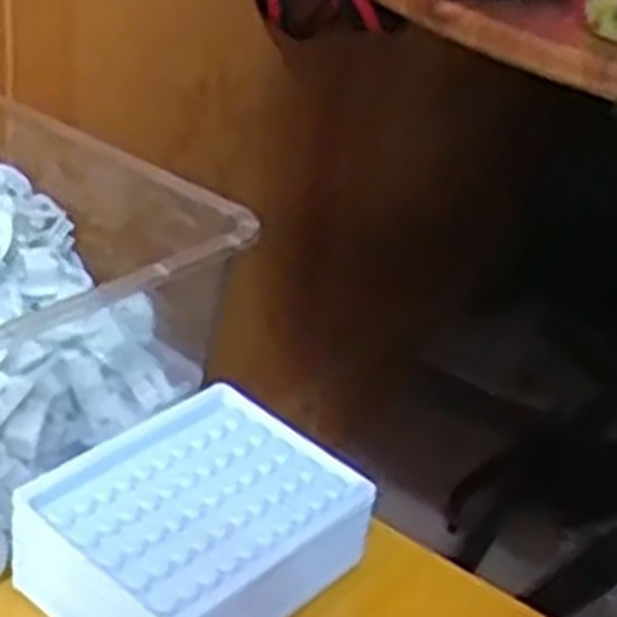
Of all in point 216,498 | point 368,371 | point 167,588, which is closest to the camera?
point 167,588

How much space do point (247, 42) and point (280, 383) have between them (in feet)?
1.426

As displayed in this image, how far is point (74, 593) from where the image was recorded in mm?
475

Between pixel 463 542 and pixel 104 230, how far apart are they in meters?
0.838

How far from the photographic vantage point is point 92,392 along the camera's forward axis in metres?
0.546

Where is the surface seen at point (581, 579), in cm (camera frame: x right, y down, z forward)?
(19.5, 19.4, 86.7)

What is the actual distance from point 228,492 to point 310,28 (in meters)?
0.521

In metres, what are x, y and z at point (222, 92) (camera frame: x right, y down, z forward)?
(-0.071, -0.179, 0.968)

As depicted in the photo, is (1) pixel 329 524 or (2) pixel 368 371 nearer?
(1) pixel 329 524

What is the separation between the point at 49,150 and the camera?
0.632 m

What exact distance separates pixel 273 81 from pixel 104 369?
505 millimetres

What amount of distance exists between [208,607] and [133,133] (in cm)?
48.2

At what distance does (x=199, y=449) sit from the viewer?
53.6cm

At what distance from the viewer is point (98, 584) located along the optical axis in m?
0.463

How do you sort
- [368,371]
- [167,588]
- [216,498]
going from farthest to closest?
[368,371], [216,498], [167,588]

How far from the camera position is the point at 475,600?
0.544 metres

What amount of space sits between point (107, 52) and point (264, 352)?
0.470m

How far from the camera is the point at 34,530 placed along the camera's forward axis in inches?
18.89

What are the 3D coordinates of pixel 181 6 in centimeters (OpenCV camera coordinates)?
(-9.7, -23.0, 89.1)

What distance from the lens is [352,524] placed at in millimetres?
516

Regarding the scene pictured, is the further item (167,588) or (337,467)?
(337,467)

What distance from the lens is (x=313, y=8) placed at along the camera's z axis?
0.908 metres
